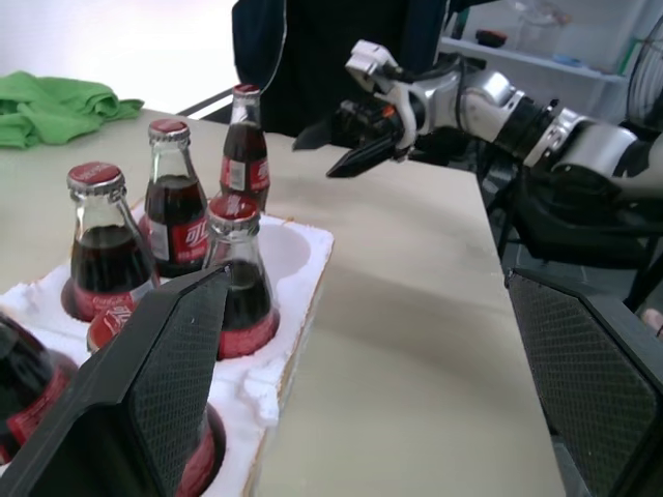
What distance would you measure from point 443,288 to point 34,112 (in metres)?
0.670

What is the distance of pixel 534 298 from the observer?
9.0 cm

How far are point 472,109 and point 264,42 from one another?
0.510 meters

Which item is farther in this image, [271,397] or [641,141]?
[641,141]

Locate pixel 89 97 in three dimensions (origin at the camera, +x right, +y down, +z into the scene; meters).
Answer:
(-0.413, -0.263, 0.699)

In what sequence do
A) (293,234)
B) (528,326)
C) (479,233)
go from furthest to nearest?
(479,233), (293,234), (528,326)

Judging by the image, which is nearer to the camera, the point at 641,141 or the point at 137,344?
the point at 137,344

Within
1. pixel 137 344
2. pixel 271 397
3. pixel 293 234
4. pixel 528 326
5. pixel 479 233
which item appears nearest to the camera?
pixel 137 344

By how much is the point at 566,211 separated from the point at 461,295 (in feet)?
0.453

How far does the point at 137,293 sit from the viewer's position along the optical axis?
25.8 centimetres

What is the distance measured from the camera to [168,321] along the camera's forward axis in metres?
0.069

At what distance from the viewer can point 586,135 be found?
37.7 centimetres

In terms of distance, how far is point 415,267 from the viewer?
0.493 meters

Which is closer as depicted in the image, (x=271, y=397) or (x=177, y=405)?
(x=177, y=405)

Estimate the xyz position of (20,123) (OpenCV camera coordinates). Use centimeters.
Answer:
(-45.8, -18.9, 60.2)

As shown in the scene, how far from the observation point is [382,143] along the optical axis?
40.8 centimetres

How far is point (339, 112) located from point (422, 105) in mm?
89

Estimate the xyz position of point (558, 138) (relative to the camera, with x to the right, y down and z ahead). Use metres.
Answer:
(0.217, -0.107, 0.385)

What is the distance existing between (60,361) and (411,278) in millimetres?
352

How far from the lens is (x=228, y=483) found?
7.46 inches

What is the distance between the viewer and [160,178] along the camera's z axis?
300 mm

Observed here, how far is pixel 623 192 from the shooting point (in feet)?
1.181

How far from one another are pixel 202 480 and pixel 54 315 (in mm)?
143
